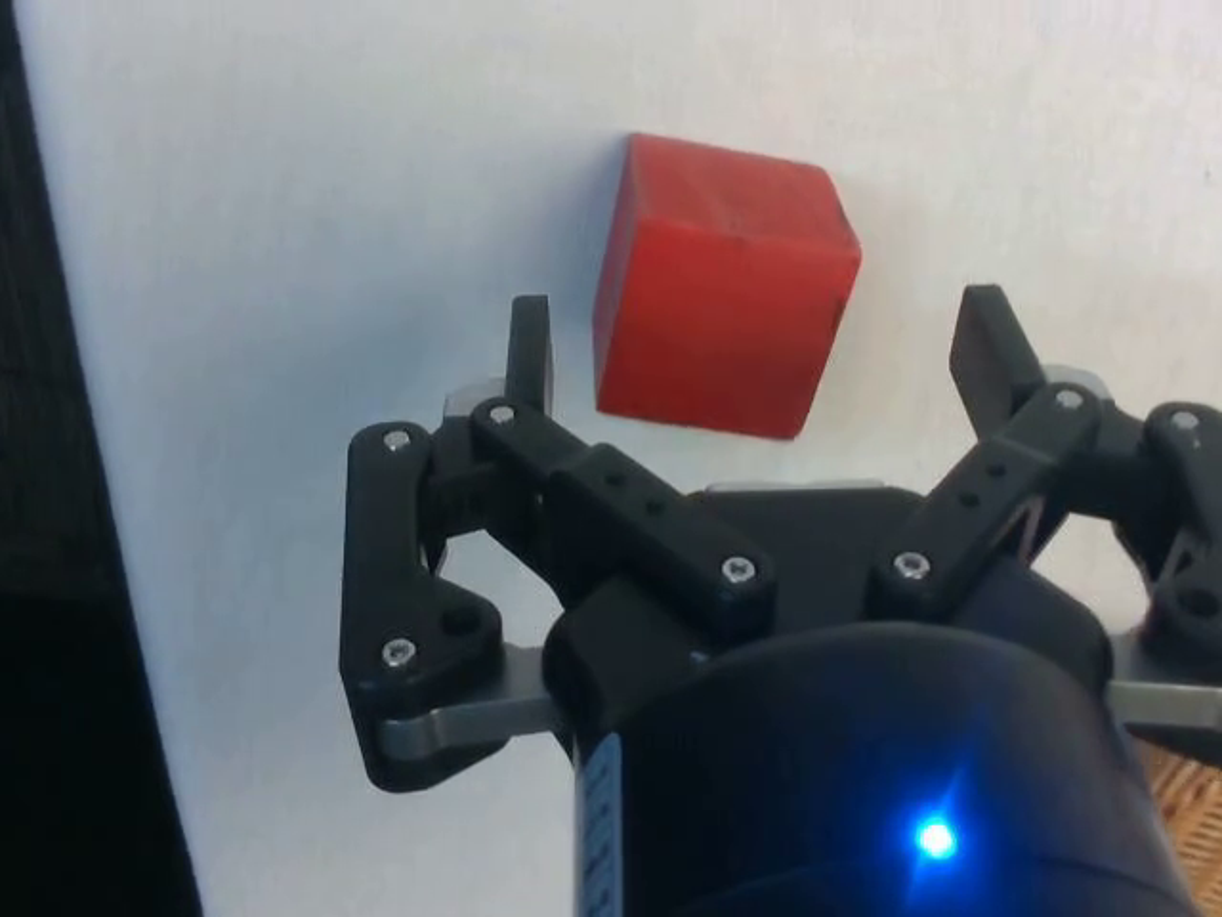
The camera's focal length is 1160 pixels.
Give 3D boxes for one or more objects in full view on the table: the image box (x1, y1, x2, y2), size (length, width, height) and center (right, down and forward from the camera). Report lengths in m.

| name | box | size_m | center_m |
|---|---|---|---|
| red cube | [594, 134, 861, 437] | [0.050, 0.050, 0.052] | [0.023, -0.043, 0.276] |

